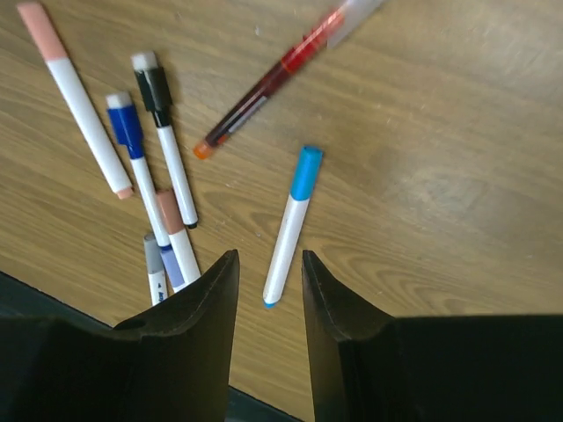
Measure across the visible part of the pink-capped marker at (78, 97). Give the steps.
Physical size ≈ 1.3 cm
Edges: (67, 103), (86, 93)
Apparent size = √((86 - 67)² + (103 - 93)²) = 21 px
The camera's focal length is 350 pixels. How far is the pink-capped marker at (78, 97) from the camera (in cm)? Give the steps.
Distance from the camera = focal length × physical size / apparent size = 350 × 1.3 / 21 = 21.7 cm
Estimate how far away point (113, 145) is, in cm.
23.2
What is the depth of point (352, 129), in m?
0.187
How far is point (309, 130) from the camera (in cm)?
19.3
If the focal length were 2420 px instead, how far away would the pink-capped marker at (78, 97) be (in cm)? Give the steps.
Distance from the camera = focal length × physical size / apparent size = 2420 × 1.3 / 21 = 149.8 cm
